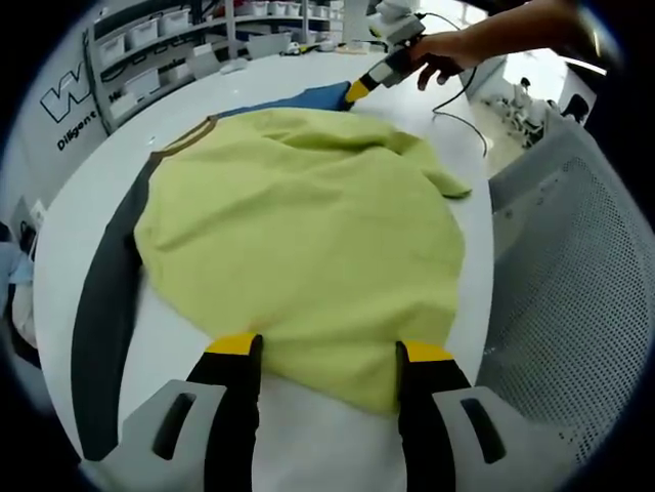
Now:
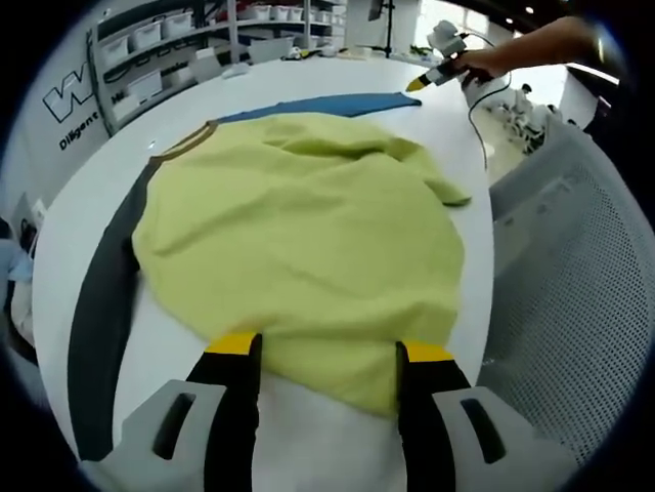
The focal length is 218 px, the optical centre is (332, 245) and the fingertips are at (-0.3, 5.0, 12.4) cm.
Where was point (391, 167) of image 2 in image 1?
[391, 161]
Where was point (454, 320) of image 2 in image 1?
[453, 318]
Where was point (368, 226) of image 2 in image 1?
[370, 218]
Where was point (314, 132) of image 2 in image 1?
[314, 126]
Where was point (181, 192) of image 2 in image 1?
[183, 186]
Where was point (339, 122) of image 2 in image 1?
[339, 116]
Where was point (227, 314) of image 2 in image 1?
[231, 311]
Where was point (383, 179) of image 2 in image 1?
[383, 173]
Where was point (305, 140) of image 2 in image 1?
[306, 134]
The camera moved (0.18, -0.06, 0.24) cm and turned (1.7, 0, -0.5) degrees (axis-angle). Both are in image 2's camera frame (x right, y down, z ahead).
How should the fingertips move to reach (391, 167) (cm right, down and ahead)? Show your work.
Match in image 1: (391, 161)
Lens distortion: small
With the camera's turn undone = (391, 161) rotated by (-1.7, 0, 0.5) degrees = (391, 169)
Shift in y = 169 - 167 = 2 px, too small to triangulate
Depth: about 20.8 cm
Right of the camera: about 6.1 cm
Down from the camera: about -8.0 cm
Offset = (right, down, depth) - fingertips = (6.1, -8.0, 20.8) - (-0.3, 5.0, 12.4) = (6.4, -13.0, 8.4) cm
Would the fingertips close on that exact spot? no
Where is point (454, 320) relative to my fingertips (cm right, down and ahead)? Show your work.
Match in image 1: (453, 318)
Lens distortion: too large to triangulate
Depth: about 13.2 cm
Right of the camera: about 8.8 cm
Down from the camera: about 5.3 cm
Offset = (right, down, depth) - fingertips = (8.8, 5.3, 13.2) - (-0.3, 5.0, 12.4) = (9.1, 0.3, 0.8) cm
Would the fingertips close on that exact spot? no
